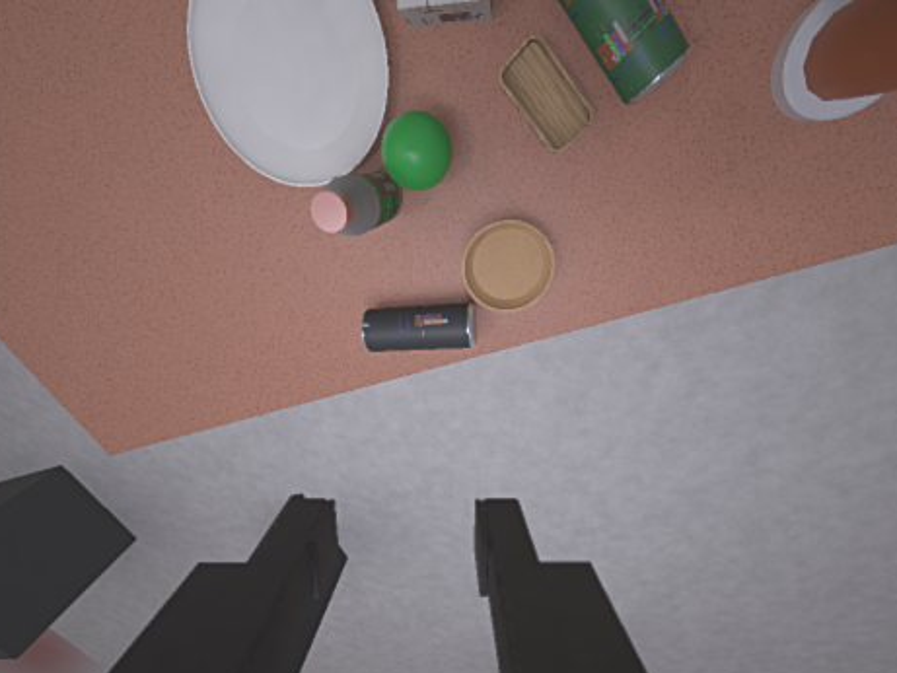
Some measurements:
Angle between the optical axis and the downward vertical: 25°
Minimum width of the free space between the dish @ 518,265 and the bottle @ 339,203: 83 millimeters
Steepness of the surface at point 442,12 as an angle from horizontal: 89°
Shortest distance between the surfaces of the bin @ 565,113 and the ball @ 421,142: 59 millimeters
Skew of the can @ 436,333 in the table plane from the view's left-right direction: 6°
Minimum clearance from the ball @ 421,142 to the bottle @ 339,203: 8 millimeters
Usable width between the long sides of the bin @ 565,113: 40 millimeters
